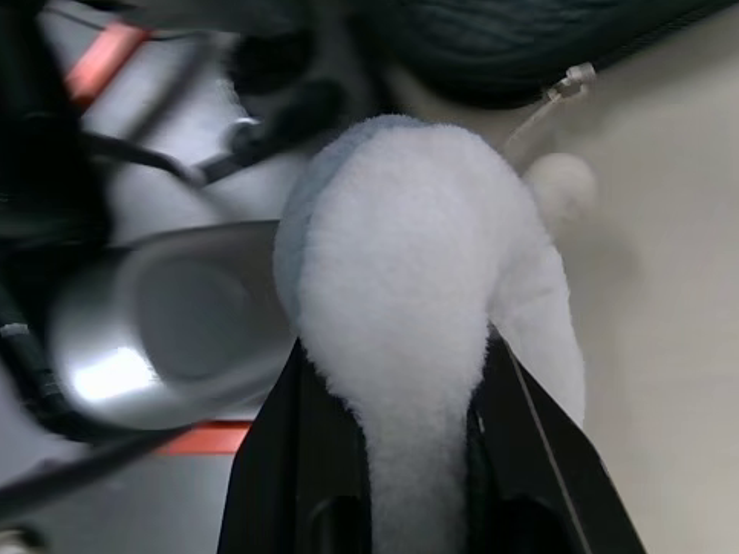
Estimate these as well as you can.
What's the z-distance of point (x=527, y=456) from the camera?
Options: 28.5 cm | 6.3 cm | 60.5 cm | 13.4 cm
6.3 cm
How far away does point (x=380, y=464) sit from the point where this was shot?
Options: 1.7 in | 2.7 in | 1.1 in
2.7 in
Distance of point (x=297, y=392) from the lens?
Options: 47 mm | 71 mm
71 mm
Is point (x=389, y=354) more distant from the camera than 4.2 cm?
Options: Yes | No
Yes
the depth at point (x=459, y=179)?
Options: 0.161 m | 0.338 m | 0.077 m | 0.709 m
0.077 m
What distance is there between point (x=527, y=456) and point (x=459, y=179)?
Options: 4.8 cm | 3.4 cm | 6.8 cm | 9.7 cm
3.4 cm
